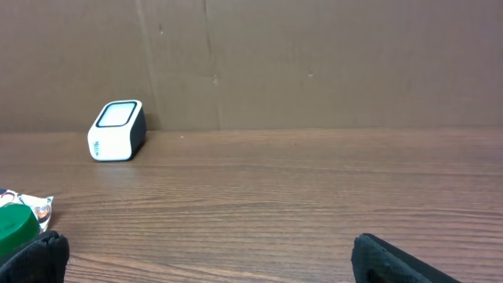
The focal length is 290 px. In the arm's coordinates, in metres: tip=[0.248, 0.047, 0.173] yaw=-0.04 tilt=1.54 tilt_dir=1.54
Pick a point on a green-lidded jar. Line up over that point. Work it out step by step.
Green-lidded jar: pixel (7, 226)
Where the gripper would land: below the picture
Error right in the picture ≈ -0.222 m
Error up in the picture ≈ 0.146 m
Picture right, in the arm's axes = (cos(yaw), sin(yaw)) = (cos(-0.04), sin(-0.04)) = (0.999, -0.040)
Picture up, in the arm's axes = (-sin(yaw), cos(yaw)) = (0.040, 0.999)
Move = error right × picture right + error up × picture up = -0.222 × (0.999, -0.040) + 0.146 × (0.040, 0.999) = (-0.216, 0.155) m
Goal = tip + move = (0.248, 0.047) + (-0.216, 0.155) = (0.032, 0.202) m
Distance to move = √((-0.216)² + 0.155²) = 0.266 m
Lined up before moving (within 0.02 m)? 0.266 ≥ 0.02, so no
